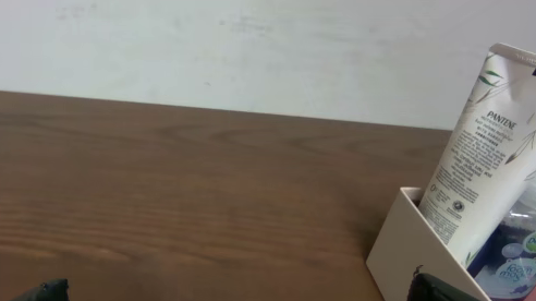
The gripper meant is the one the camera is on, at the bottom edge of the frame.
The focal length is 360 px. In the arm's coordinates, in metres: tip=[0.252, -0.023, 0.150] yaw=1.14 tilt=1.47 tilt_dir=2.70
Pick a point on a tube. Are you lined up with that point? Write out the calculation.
Tube: pixel (491, 159)
Spot straight below the gripper: below the image
Gap right in the image ≈ 0.171 m
Gap up in the image ≈ 0.133 m
Image right, in the arm's axes = (cos(yaw), sin(yaw)) = (cos(1.14), sin(1.14)) = (0.418, 0.909)
Image up, in the arm's axes = (-sin(yaw), cos(yaw)) = (-0.909, 0.418)
Move = gap right * image right + gap up * image up = 0.171 * (0.418, 0.909) + 0.133 * (-0.909, 0.418) = (-0.049, 0.211) m
Target = tip + move = (0.252, -0.023) + (-0.049, 0.211) = (0.203, 0.188) m
Distance to move = sqrt((-0.049)^2 + 0.211^2) = 0.217 m
Lined up (within 0.02 m)? 0.217 >= 0.02, so no
